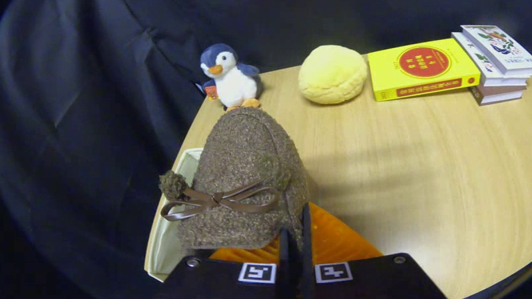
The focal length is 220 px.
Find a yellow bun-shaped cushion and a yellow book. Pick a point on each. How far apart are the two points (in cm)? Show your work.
Yellow bun-shaped cushion: pixel (333, 69), depth ~ 45.6 cm
Yellow book: pixel (425, 67), depth ~ 44.0 cm
Gap in the image plane ~ 22.4 cm
Depth gap = 45.6 - 44.0 = 1.6 cm
Straight-line distance = sqrt(gap in the image plane**2 + depth gap**2) = sqrt(22.4**2 + 1.6**2) = 22.5 cm
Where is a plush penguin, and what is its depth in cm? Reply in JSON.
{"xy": [233, 76], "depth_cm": 55.2}
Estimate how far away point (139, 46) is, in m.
0.717
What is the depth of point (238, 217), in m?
0.106
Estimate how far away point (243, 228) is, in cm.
9.9
